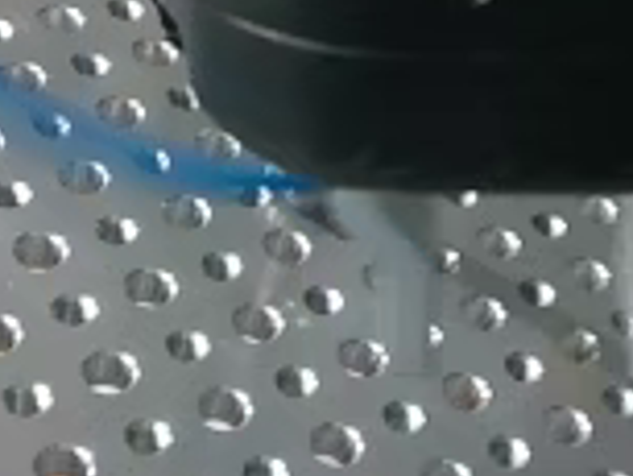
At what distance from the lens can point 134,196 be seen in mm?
240

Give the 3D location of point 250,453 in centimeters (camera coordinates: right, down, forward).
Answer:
(-1.1, 3.5, 20.7)

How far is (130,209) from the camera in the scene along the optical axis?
0.239 metres

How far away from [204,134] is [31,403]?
7.1 centimetres

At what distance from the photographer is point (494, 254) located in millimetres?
252

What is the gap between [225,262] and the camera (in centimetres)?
23.7

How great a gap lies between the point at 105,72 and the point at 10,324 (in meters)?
0.068

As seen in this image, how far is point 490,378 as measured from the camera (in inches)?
9.02

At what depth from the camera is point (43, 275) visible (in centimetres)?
22.4

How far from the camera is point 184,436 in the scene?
0.679 feet

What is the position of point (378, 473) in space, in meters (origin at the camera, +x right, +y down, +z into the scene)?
(0.010, 0.040, 0.210)

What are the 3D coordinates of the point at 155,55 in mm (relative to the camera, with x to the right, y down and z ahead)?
(-34, -38, 272)

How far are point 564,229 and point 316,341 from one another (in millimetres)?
66

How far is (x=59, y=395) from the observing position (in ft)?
0.683

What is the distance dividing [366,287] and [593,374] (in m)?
0.047

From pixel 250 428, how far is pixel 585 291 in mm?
79

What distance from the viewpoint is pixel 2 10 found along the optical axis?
26.8 cm
